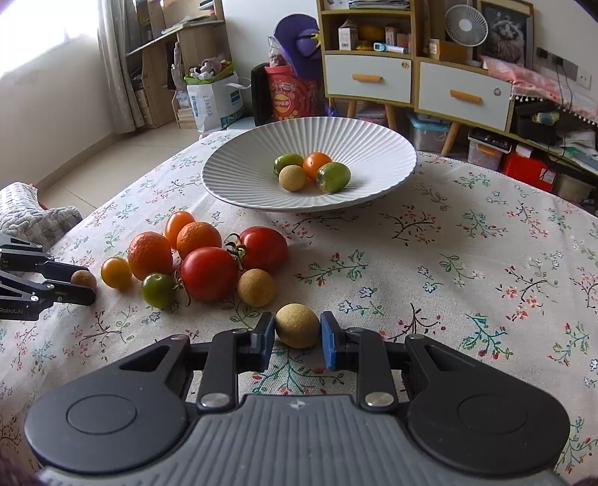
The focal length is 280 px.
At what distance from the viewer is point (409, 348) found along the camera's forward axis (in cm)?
8.5

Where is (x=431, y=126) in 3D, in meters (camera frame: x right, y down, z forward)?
(0.545, -0.516, 0.943)

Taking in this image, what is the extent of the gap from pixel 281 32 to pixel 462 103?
807 millimetres

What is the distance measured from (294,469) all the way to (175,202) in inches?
12.33

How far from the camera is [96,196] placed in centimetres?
111.8

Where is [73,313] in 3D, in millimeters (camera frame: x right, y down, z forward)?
(-210, 55, 194)

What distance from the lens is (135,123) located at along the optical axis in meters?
1.752

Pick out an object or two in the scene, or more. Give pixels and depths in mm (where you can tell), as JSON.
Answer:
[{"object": "white ribbed bowl", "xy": [239, 168], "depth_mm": 278}, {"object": "pale tan longan", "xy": [297, 324], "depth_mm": 136}, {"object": "grey quilted cushion", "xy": [34, 213]}]

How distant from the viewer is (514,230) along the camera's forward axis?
8.15 inches

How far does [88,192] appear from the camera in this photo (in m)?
1.178

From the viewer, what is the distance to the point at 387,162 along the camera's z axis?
0.249 m

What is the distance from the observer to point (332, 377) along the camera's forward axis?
14.2cm

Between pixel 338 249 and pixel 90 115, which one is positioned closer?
pixel 338 249

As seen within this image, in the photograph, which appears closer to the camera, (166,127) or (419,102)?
(419,102)

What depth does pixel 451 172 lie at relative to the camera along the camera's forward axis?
0.277m

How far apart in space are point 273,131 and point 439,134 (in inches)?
36.79

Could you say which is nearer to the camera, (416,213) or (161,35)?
(416,213)

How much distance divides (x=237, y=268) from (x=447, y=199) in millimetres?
210
